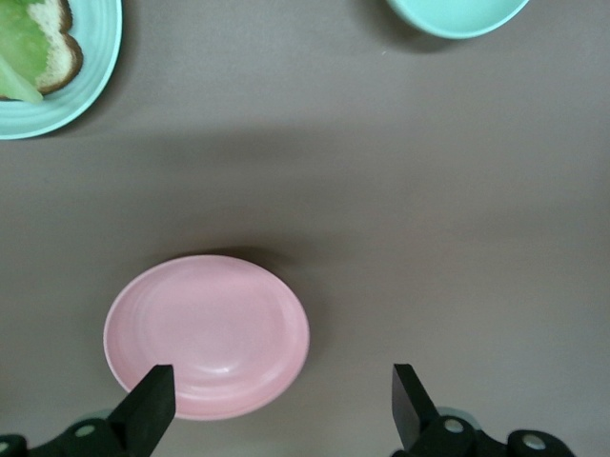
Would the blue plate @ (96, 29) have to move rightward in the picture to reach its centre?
yes
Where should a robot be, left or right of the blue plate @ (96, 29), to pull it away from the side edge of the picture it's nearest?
right
